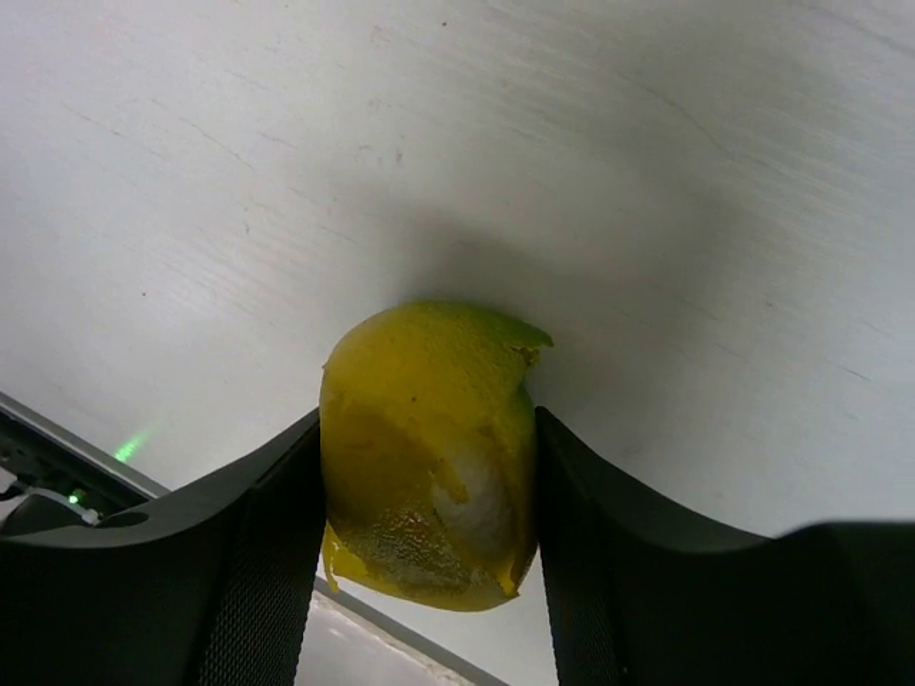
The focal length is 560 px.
the yellow-green fruit at (429, 429) longest visible dimension (centimetres): 6.9
object width the yellow-green fruit at (429, 429) (centimetres): 4.6
